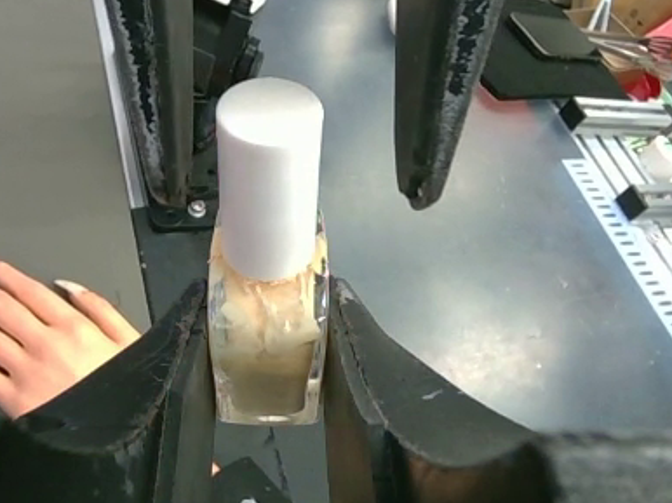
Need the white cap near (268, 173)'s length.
close to 3.2 centimeters

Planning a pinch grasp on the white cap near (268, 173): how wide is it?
It measures about 1.5 centimeters.

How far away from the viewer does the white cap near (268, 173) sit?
9.5 centimeters.

